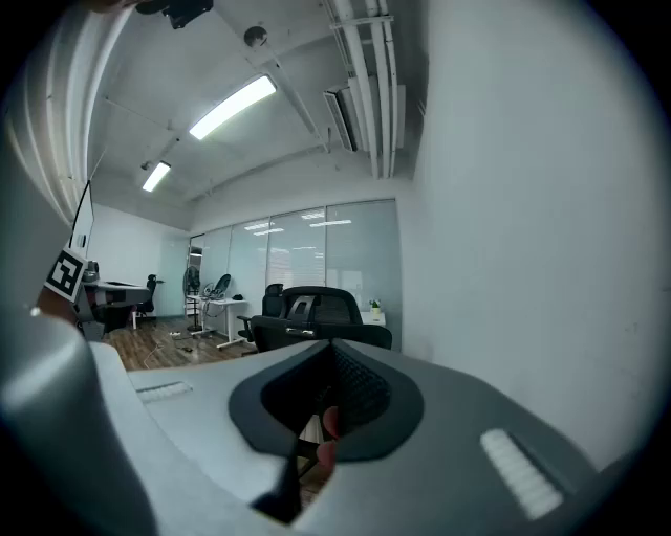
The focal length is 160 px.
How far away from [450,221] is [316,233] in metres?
1.767

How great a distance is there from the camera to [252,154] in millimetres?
2327

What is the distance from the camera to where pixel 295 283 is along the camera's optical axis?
237.0cm

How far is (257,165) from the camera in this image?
97.34 inches

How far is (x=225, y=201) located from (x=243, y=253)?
1.548m

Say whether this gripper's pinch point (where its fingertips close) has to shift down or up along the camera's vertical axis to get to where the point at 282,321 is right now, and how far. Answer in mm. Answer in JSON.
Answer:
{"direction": "down", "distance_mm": 136}

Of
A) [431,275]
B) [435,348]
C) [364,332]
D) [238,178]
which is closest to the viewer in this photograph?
[364,332]

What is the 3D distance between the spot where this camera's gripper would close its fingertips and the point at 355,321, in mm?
450

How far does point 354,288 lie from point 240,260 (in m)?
2.180

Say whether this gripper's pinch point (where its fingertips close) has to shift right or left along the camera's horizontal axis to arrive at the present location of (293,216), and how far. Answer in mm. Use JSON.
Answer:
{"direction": "left", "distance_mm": 662}

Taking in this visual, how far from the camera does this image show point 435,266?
1.383 metres

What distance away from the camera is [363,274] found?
2091 millimetres

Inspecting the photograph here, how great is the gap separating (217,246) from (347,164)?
10.188ft

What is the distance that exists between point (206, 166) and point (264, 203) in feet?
5.127

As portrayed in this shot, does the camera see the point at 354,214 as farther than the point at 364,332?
Yes

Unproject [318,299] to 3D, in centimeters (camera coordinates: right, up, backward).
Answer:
(-5.2, -11.9, -53.0)

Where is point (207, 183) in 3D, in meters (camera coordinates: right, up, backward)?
(-2.858, 1.845, -2.793)

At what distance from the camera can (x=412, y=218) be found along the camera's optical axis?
1.947m

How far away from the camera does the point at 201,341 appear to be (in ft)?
7.087

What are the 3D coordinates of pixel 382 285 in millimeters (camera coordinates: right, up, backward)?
(633, -264, -2003)

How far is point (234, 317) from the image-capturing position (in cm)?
262.3

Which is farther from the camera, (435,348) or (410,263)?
(410,263)

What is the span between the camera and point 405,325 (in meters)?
1.826

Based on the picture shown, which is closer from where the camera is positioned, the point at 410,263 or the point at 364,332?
the point at 364,332

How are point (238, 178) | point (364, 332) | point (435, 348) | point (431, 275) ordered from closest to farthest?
point (364, 332)
point (435, 348)
point (431, 275)
point (238, 178)

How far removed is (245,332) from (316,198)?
2199 mm

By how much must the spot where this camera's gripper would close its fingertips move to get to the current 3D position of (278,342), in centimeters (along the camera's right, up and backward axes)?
(-19.7, -23.6, -42.9)
